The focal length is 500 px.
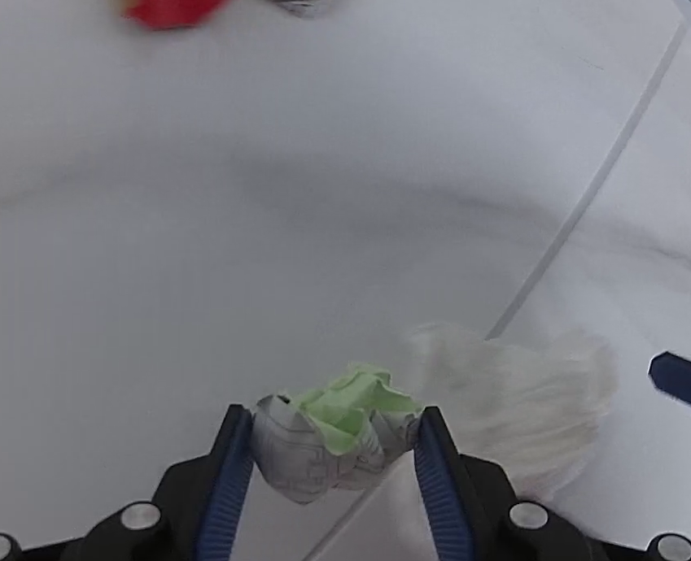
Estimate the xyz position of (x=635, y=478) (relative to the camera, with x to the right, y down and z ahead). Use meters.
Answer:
(0.143, 0.094, 0.201)

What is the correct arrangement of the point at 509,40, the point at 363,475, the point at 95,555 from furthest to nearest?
the point at 509,40
the point at 363,475
the point at 95,555

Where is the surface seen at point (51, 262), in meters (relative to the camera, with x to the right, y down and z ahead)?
(-0.119, -0.009, 0.179)

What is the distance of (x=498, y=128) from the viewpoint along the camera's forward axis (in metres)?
0.247

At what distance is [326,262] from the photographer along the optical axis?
0.203 m

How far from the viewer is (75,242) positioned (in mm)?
184

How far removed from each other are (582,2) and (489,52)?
0.140m

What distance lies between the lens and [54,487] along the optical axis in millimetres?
153

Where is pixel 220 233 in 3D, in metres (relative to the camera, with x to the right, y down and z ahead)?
(-0.050, -0.019, 0.198)

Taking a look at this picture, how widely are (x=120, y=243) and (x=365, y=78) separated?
143 millimetres

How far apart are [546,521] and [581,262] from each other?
0.610ft

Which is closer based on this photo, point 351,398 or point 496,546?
point 496,546

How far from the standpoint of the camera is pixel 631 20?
0.330 meters

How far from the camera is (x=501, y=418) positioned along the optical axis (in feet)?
0.643

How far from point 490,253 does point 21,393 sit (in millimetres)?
207

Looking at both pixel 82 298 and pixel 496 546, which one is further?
pixel 82 298

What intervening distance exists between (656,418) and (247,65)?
0.891ft

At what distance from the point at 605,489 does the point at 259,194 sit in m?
0.206

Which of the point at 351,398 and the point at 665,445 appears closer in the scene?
the point at 351,398

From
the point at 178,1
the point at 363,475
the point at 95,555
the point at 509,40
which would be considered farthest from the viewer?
the point at 509,40

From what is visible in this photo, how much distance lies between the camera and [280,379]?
0.184 metres

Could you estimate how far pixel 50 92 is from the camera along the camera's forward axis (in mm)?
203

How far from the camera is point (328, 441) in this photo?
111 millimetres
